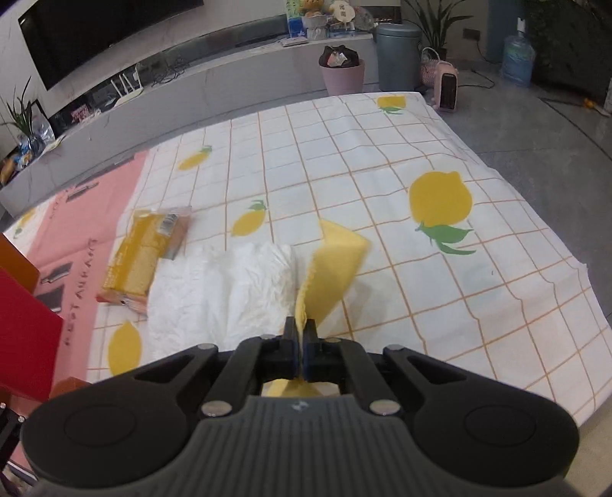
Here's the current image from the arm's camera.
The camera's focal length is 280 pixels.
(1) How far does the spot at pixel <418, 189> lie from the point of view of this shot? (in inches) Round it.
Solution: 11 inches
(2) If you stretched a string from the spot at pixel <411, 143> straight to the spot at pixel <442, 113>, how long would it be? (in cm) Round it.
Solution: 108 centimeters
